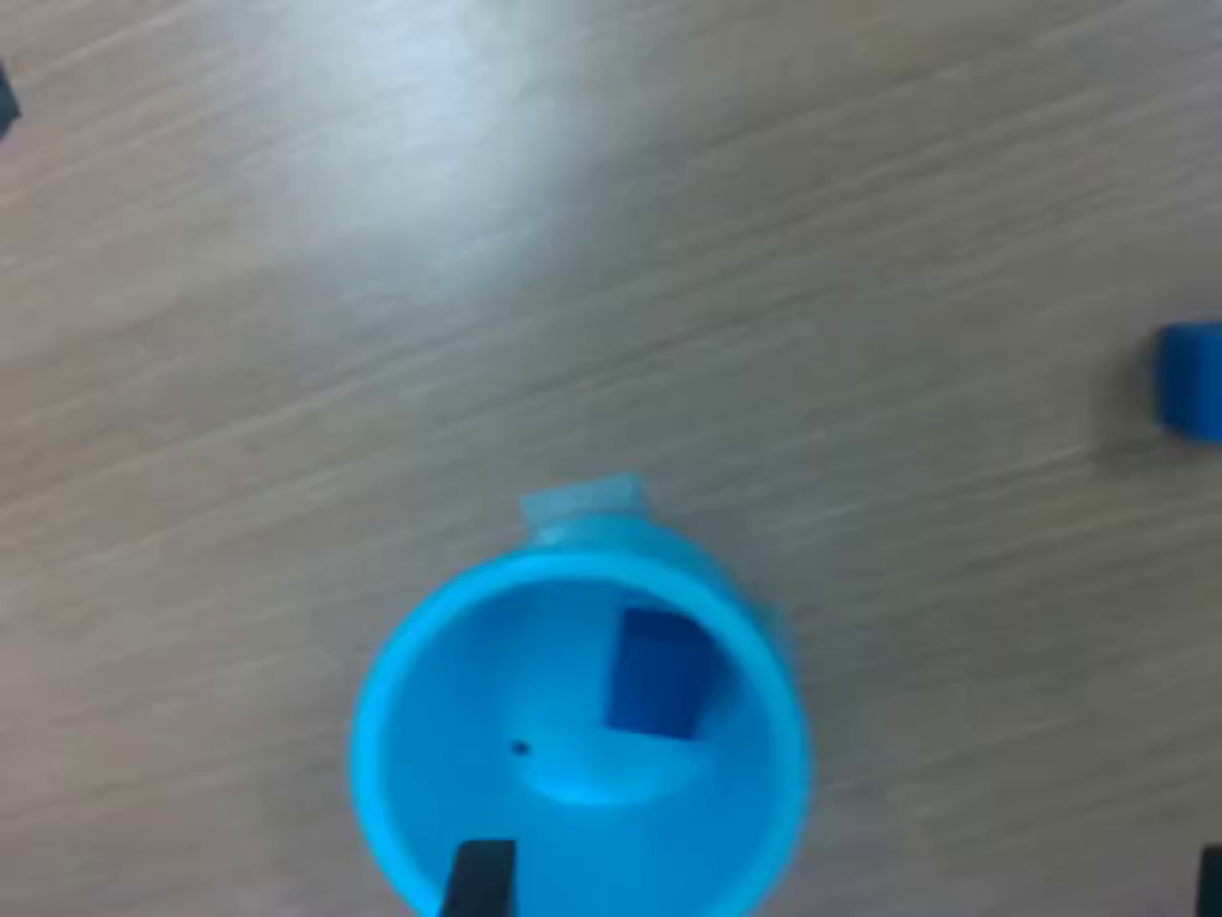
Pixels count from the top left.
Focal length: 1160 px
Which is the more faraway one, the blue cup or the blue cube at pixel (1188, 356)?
blue cup
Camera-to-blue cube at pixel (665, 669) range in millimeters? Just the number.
291
